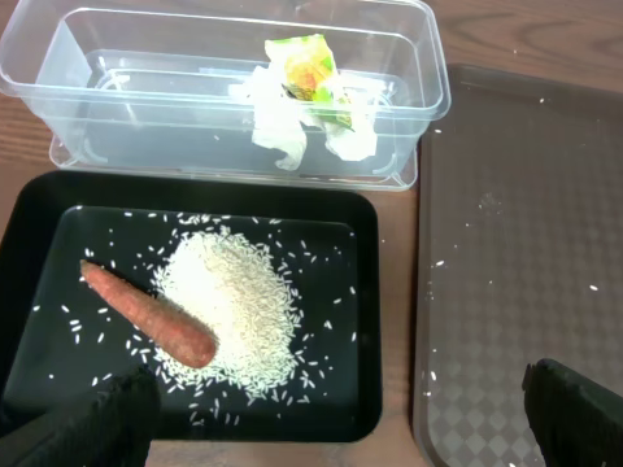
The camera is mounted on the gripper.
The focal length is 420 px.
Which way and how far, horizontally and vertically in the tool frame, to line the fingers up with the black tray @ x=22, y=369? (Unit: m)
left 0.227 m, down 0.147 m
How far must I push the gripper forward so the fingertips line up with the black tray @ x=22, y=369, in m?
0.155 m
